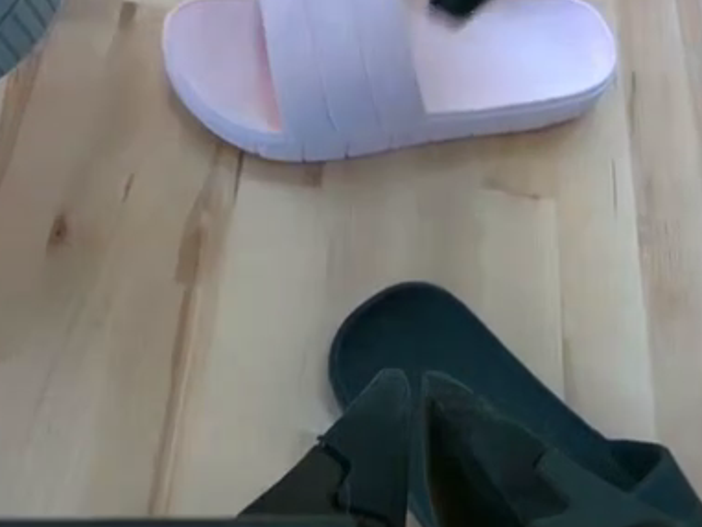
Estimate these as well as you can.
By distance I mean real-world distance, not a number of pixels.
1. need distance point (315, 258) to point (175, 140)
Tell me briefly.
Around 4.0 inches, point to point.
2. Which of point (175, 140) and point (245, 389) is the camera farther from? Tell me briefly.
Point (175, 140) is further away.
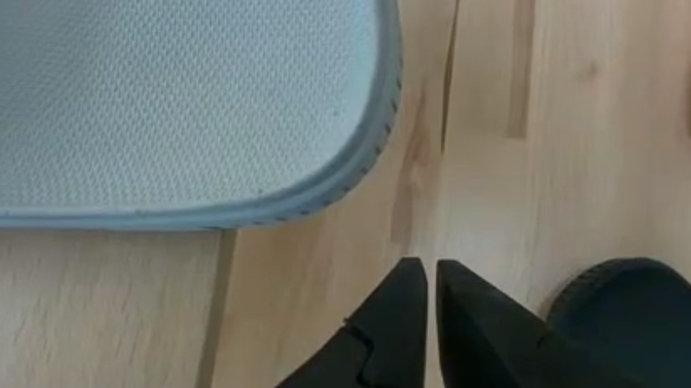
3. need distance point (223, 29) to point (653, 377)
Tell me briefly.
Around 9.3 inches, point to point.
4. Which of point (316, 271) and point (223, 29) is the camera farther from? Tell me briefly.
Point (316, 271) is further away.
